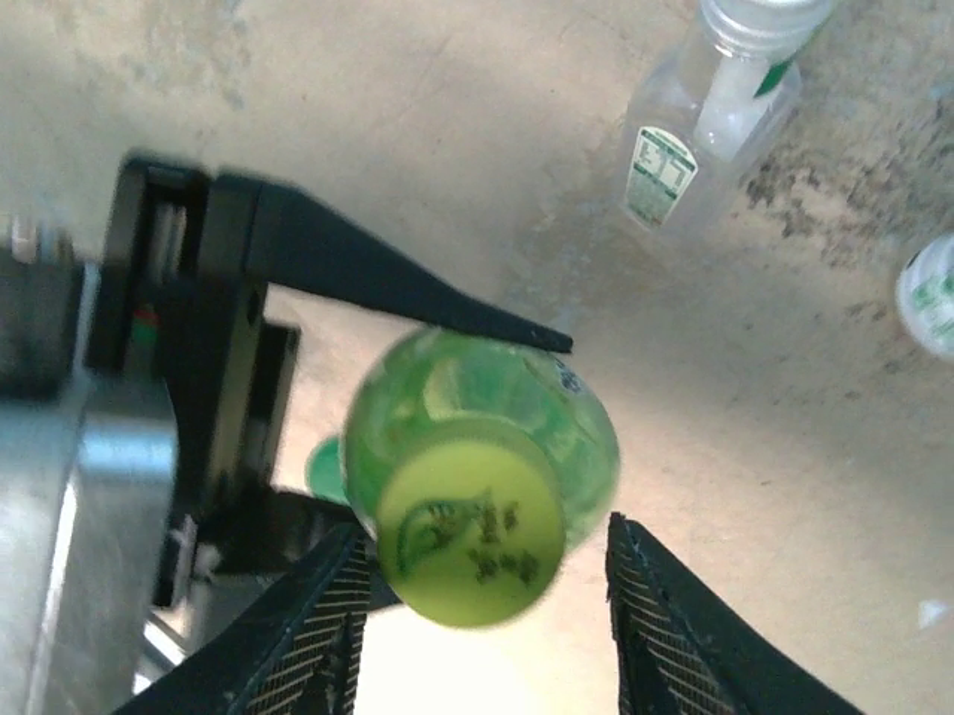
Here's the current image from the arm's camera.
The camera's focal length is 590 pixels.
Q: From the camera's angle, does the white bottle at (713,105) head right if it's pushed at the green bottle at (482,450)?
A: no
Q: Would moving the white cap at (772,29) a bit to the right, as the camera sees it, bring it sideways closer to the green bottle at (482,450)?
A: no
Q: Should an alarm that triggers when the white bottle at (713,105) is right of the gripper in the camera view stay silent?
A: no
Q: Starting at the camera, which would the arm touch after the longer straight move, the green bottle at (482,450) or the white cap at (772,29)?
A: the white cap
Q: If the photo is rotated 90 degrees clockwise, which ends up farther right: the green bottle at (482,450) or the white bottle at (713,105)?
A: the white bottle
